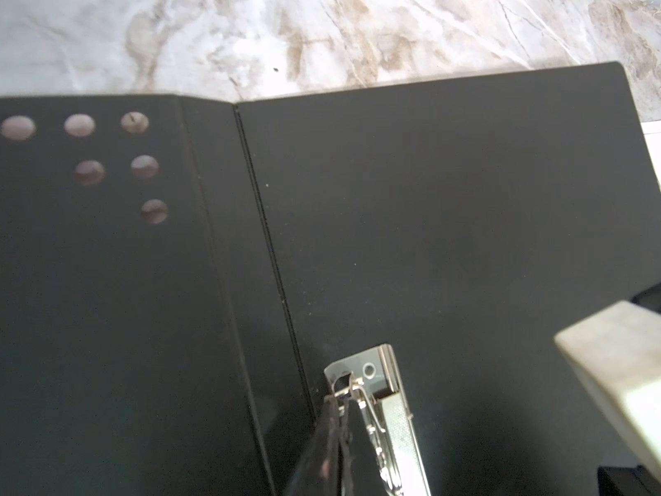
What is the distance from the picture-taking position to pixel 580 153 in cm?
17.5

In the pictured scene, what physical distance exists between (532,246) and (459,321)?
0.065 m

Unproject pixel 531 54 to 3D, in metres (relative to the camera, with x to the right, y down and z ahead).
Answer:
(0.136, -0.122, 0.187)

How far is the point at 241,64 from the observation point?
0.122m

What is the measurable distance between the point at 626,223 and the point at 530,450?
15.4 centimetres

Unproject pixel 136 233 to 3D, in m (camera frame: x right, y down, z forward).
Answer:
(-0.062, -0.004, 0.092)

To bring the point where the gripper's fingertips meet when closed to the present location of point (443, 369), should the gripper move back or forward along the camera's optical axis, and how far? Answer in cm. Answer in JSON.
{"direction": "forward", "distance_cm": 2.5}

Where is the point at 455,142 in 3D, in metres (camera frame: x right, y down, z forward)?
(0.066, -0.052, 0.145)

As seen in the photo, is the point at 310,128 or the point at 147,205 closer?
the point at 147,205

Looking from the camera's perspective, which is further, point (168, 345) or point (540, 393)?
point (540, 393)

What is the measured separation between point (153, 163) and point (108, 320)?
49 mm

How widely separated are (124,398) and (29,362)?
0.083 ft

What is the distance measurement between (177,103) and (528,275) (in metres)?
0.176

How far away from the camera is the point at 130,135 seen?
98mm

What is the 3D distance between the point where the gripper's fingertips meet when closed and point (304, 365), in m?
0.021

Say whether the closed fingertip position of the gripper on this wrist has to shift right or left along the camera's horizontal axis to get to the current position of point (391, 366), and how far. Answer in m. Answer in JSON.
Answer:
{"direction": "right", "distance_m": 0.021}

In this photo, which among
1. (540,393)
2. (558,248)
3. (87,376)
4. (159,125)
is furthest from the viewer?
(558,248)

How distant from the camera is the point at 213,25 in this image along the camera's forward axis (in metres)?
0.123

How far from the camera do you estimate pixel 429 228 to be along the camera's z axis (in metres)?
0.129

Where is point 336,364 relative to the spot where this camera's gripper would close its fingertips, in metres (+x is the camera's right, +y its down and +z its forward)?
(-0.001, -0.014, 0.011)

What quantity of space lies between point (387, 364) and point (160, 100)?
0.125 m

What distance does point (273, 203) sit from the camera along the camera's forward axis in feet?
0.357

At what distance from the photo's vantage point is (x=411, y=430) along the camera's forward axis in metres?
0.104

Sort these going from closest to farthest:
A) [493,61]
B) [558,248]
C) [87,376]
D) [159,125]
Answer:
[87,376] < [159,125] < [558,248] < [493,61]

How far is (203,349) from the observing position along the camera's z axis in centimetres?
9.0

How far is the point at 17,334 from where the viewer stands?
79 millimetres

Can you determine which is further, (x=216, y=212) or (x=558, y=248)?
(x=558, y=248)
